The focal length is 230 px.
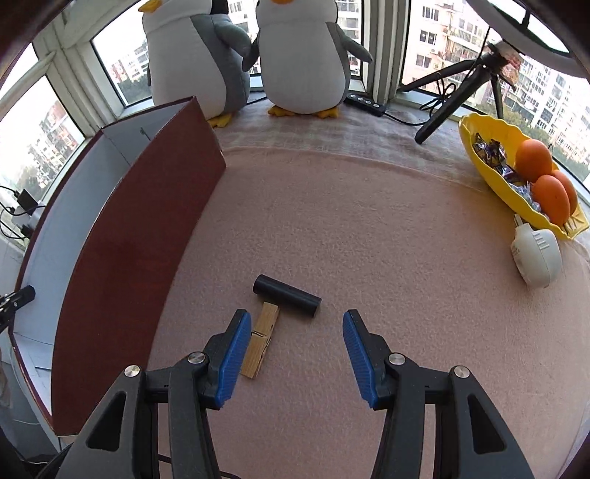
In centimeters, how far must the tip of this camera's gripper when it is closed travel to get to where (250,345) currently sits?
5.1

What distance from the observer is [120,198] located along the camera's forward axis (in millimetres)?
119

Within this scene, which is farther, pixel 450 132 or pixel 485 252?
pixel 450 132

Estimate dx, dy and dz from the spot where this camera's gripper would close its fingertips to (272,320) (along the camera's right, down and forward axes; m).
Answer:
(-0.019, 0.011, 0.033)

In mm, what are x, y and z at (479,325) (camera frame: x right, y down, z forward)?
(165, 63, 149)

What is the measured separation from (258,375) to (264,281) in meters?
0.07

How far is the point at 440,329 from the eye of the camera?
0.15m

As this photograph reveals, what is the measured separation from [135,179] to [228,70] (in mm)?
241

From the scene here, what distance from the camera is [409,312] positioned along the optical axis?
0.539 ft

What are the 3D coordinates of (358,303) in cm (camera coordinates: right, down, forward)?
(4.9, 3.7, 17.2)

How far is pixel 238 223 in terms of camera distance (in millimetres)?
214

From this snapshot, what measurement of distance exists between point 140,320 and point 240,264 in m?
0.10

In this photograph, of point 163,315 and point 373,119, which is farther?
point 373,119

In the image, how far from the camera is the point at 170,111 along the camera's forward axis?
0.17 meters

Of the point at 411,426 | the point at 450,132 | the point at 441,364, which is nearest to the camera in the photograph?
the point at 411,426

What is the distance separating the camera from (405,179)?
0.22 meters

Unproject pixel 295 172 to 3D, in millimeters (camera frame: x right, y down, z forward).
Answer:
(-1, -90, 236)

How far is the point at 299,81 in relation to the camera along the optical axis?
23.2 cm

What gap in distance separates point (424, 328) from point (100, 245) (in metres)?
0.25

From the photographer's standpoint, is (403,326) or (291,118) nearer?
(403,326)

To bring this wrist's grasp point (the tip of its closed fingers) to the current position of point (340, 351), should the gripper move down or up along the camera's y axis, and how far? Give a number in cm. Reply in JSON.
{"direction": "down", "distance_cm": 3.5}

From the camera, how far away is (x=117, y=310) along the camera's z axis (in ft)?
0.42

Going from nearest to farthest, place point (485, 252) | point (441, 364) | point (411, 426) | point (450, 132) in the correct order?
1. point (411, 426)
2. point (441, 364)
3. point (485, 252)
4. point (450, 132)

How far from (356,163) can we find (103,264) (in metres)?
0.26

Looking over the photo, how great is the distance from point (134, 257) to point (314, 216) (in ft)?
0.53

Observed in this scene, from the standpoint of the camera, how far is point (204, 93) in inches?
9.95

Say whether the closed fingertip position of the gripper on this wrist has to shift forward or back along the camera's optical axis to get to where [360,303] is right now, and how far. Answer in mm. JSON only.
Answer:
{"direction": "forward", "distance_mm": 43}
